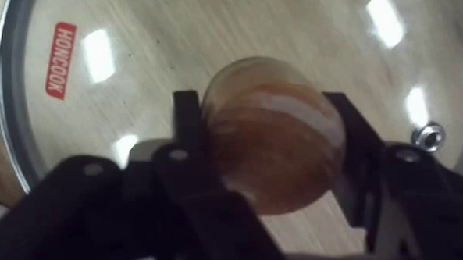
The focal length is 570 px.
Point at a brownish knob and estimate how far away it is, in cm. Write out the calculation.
Pixel: (272, 121)
Opposite edges: (213, 78), (326, 192)
Span in pixels = √((326 - 213)² + (192 - 78)²) = 161 px
True span ≈ 4.1 cm
Depth = focal length × true span / span in pixels = 570 × 4.1 / 161 = 14.5 cm
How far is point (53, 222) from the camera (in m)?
0.101
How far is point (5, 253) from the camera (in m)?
0.094
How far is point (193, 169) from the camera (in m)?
0.120
